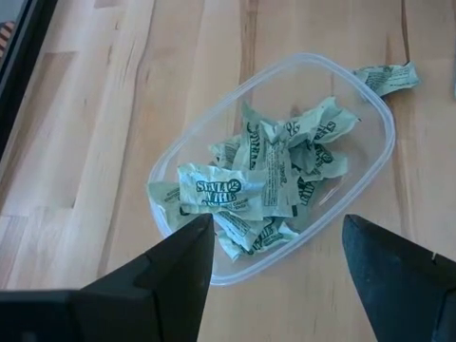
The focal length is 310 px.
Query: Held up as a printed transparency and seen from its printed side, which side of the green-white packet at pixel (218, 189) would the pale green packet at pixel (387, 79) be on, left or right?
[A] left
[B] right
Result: [B] right
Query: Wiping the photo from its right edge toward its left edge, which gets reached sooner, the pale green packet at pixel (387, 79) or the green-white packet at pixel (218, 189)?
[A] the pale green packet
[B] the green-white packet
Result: [A] the pale green packet
